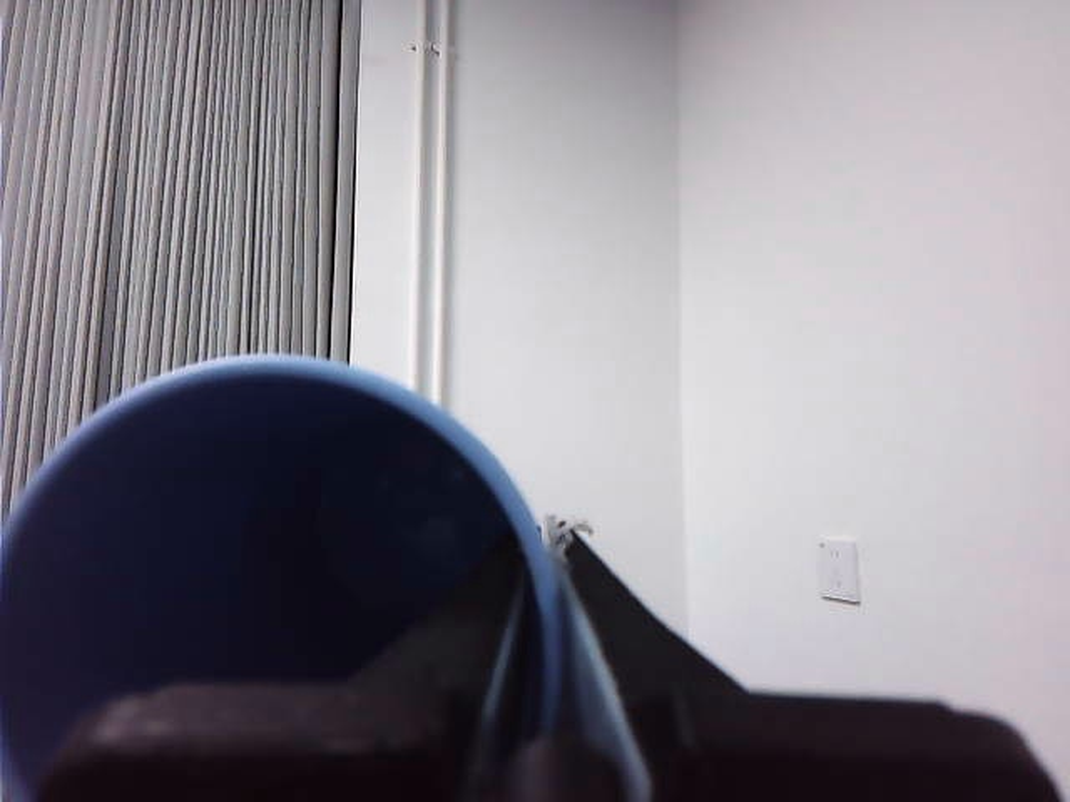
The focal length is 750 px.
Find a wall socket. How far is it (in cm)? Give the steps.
Location: (840, 570)
Endpoints: (839, 537), (839, 604)
Size in pixels = 604 - 537 = 67 px
Physical size ≈ 10.7 cm
Distance = focal length * physical size / size in pixels = 750 * 10.7 / 67 = 119.8 cm
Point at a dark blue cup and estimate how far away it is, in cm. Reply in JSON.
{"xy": [253, 553], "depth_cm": 16.4}
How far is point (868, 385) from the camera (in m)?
1.204
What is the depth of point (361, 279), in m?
1.545
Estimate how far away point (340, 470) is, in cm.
17.9
